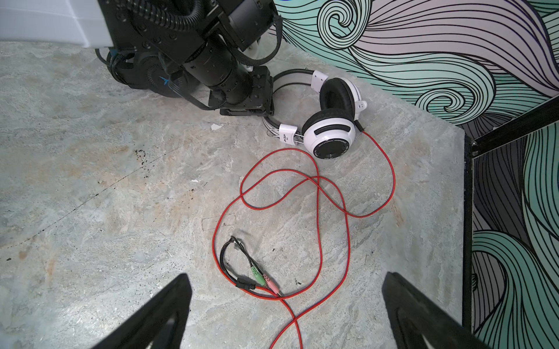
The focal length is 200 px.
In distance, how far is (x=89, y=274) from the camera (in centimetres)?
28.1

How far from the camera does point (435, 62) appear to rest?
1.478 feet

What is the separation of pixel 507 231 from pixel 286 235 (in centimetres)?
46.0

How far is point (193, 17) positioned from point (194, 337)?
36.6 cm

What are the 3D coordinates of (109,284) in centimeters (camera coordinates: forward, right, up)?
(28.1, -25.4, -15.1)

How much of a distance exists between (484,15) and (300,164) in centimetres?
42.5

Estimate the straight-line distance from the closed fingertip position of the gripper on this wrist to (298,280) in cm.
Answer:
25.9

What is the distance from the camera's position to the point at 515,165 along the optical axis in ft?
1.45

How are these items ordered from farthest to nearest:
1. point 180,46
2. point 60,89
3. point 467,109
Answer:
point 467,109 → point 60,89 → point 180,46

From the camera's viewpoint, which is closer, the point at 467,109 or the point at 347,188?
the point at 347,188

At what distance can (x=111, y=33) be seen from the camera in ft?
0.51

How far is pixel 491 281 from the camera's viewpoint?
1.292ft

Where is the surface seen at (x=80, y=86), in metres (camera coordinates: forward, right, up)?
(0.381, -0.402, 0.155)

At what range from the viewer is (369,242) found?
1.211 feet

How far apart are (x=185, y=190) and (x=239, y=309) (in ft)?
0.66

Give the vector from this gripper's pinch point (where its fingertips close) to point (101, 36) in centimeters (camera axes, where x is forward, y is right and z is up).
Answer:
(5.9, -14.4, 14.9)

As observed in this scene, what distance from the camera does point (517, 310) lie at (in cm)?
34.4

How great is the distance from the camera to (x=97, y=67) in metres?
0.40

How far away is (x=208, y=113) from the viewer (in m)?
0.41

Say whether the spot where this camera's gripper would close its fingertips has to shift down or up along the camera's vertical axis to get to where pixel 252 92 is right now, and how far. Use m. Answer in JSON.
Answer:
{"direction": "up", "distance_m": 0.168}

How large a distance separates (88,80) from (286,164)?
16.59 inches

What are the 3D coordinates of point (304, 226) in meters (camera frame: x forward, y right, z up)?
(0.359, 0.031, -0.094)

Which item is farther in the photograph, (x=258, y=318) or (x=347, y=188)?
(x=347, y=188)

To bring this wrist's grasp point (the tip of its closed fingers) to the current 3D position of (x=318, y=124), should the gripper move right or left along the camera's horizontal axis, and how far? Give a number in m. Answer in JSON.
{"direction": "right", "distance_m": 0.056}

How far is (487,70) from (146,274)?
73.8cm

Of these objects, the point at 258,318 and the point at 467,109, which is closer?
the point at 258,318

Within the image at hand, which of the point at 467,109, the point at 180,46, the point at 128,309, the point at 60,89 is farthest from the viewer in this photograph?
the point at 467,109
